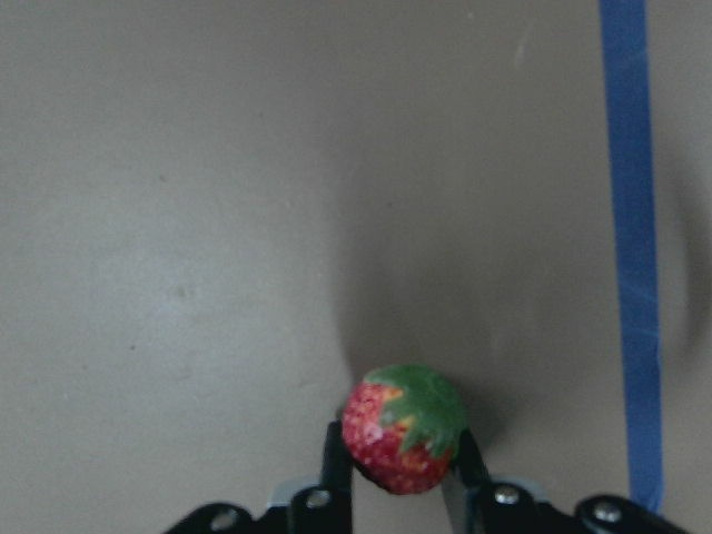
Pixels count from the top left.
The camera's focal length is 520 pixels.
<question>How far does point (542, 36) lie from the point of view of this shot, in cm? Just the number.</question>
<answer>11.7</answer>
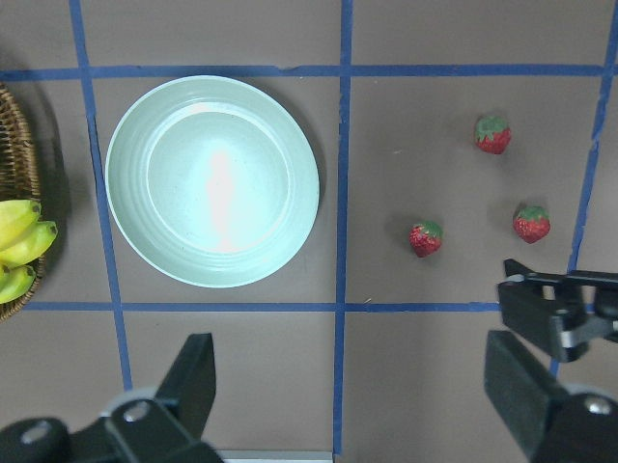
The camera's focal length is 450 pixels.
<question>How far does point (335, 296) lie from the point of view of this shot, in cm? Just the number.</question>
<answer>47.8</answer>
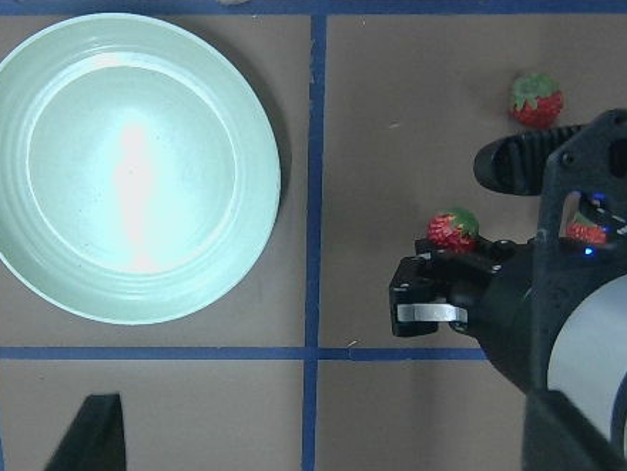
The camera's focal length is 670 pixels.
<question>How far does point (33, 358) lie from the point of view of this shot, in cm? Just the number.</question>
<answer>47.5</answer>
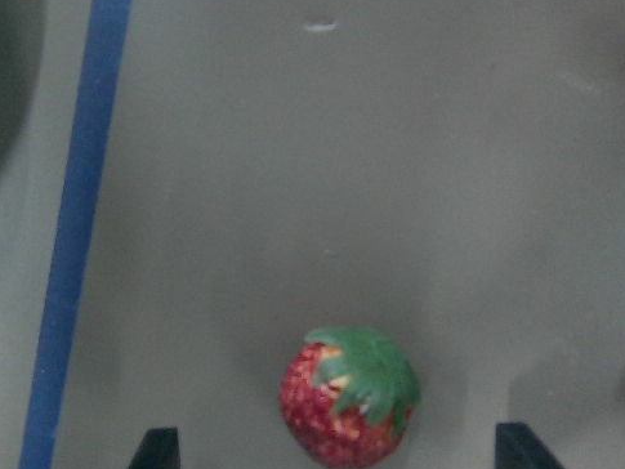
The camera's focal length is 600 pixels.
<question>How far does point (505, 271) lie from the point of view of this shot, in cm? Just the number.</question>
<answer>14.3</answer>
